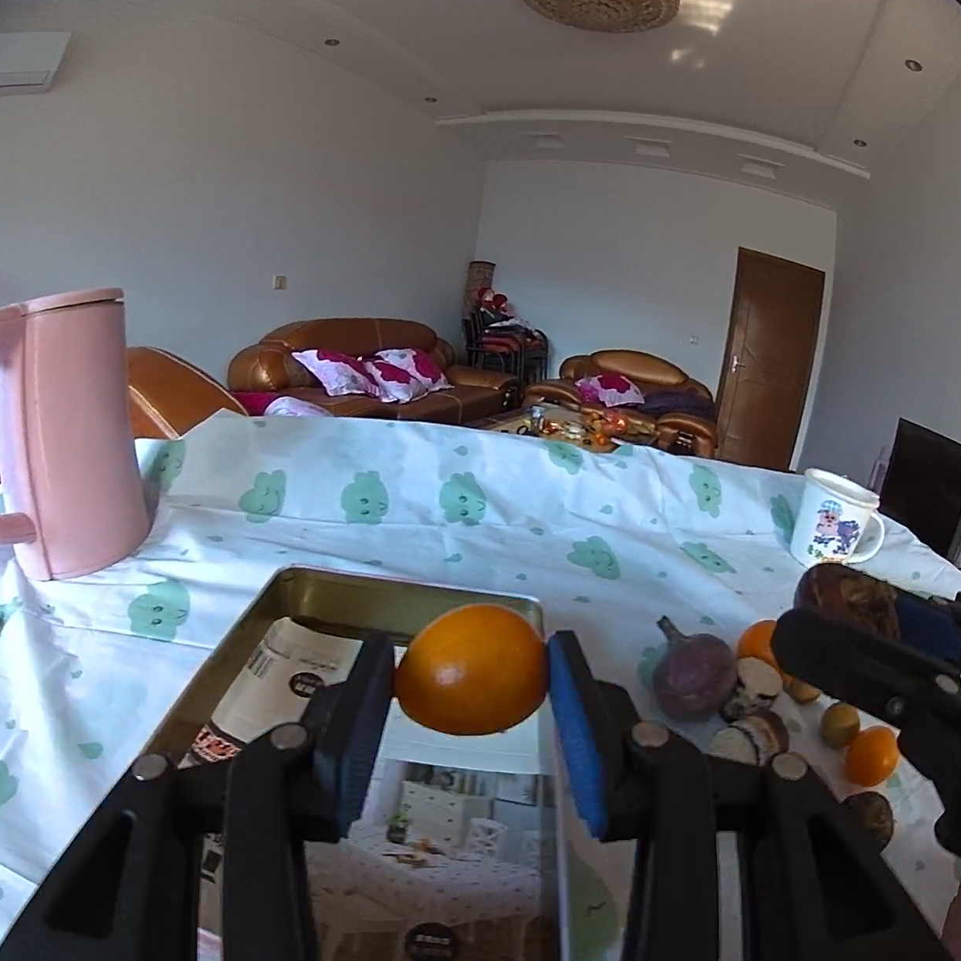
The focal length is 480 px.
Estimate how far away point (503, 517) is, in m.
0.45
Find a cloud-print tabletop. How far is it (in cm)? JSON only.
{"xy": [483, 522], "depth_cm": 44.3}
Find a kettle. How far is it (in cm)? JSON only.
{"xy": [66, 436], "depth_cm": 25.1}
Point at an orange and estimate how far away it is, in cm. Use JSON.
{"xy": [470, 668], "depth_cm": 10.9}
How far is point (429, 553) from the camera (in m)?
0.39
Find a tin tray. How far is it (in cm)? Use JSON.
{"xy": [404, 596], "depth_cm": 26.0}
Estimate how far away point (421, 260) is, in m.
3.71
